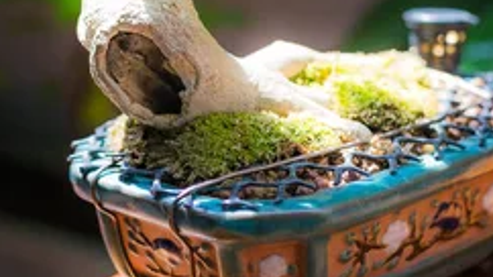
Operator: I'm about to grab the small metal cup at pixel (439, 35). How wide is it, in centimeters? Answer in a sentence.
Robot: The physical width of the small metal cup at pixel (439, 35) comes out to 3.7 cm.
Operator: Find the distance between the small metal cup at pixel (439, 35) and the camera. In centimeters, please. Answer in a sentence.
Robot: The depth at the small metal cup at pixel (439, 35) is 88.4 cm.
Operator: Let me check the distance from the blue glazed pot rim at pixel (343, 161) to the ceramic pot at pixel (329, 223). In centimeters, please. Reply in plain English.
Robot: Straight-line distance, the blue glazed pot rim at pixel (343, 161) to the ceramic pot at pixel (329, 223): 5.8 cm.
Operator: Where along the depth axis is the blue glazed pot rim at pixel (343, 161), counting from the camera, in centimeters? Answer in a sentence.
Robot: Seen from the camera, the blue glazed pot rim at pixel (343, 161) lies at a depth of 74.1 cm.
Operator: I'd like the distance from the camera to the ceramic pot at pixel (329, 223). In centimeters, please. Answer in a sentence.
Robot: The picture puts the ceramic pot at pixel (329, 223) at a depth of 68.7 cm.
